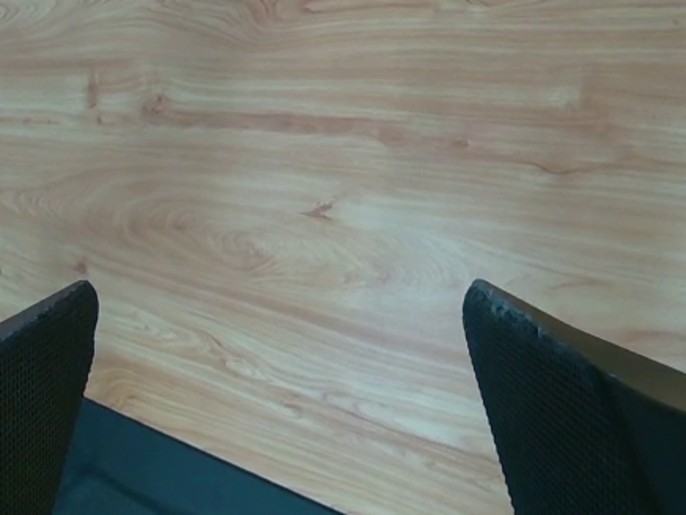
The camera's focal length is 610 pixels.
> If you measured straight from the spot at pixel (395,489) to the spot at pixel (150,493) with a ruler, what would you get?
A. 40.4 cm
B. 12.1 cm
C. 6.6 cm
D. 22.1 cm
D
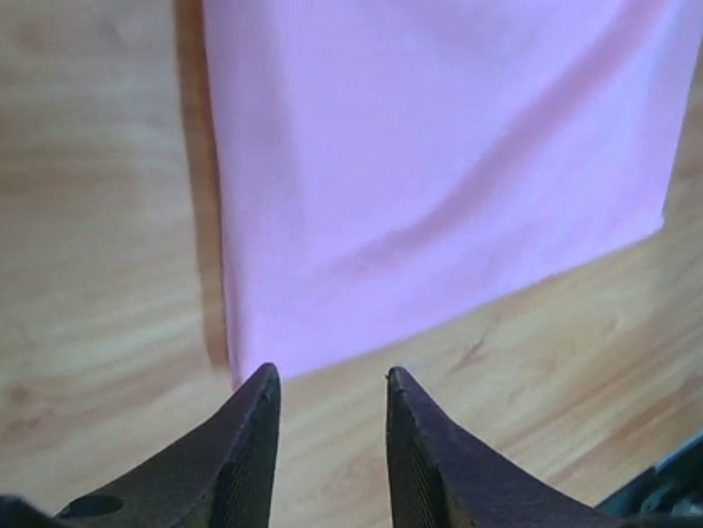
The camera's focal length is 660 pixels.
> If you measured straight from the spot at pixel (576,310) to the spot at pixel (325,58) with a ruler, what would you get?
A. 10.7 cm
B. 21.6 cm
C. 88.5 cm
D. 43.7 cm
B
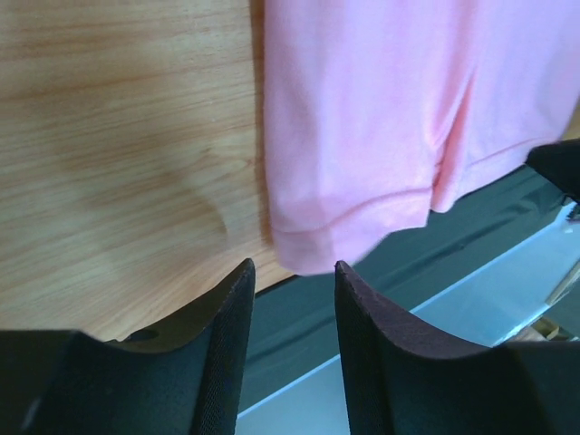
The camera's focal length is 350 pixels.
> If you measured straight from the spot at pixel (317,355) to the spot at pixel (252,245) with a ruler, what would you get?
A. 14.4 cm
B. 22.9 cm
A
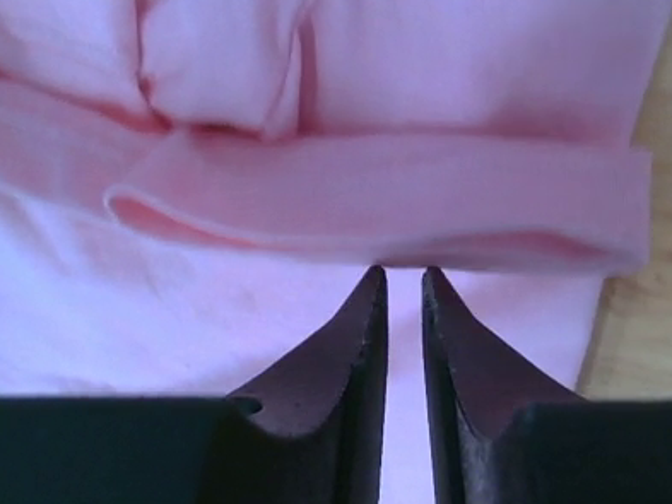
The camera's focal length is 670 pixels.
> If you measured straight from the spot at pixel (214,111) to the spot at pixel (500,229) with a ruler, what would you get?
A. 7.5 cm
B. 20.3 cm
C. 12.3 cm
A
